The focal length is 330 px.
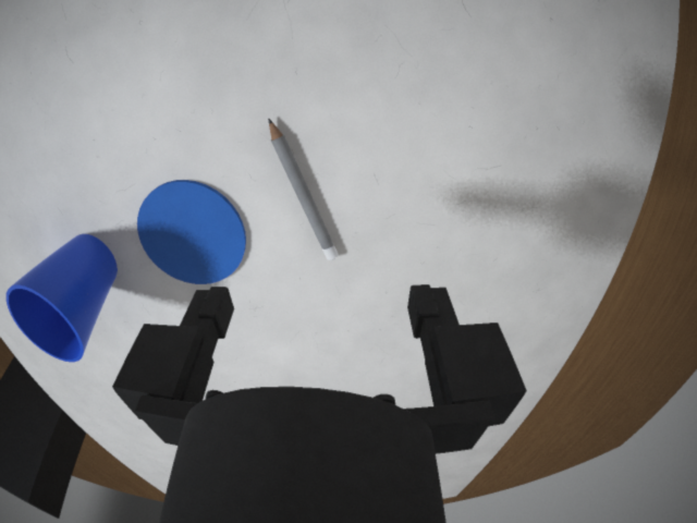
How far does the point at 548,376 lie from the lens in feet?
1.236

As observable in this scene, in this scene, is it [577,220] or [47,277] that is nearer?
[47,277]

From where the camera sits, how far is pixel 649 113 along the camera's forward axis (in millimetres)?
178

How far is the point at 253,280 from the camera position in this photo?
25.2 cm

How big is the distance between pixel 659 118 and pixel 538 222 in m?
0.162

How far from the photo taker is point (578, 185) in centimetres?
21.8

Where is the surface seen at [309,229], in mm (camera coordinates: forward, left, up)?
(229, 27, 22)

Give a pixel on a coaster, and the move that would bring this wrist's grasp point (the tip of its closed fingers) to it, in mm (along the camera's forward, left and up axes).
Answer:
[192, 232], offset (100, 101, 34)

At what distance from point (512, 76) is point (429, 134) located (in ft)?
0.229

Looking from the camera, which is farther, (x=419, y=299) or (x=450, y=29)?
(x=450, y=29)

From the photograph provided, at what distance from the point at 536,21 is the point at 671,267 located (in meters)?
2.039

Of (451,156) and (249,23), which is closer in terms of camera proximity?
(249,23)

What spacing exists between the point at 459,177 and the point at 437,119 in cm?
4.4

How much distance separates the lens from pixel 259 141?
0.191 m

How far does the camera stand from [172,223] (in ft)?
0.703

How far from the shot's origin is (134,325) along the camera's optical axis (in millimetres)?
276

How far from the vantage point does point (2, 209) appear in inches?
7.44

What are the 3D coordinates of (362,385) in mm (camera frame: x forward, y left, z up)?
(342, -15, -134)

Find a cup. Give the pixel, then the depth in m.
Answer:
(69, 292), 0.167 m

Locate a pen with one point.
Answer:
(302, 191)
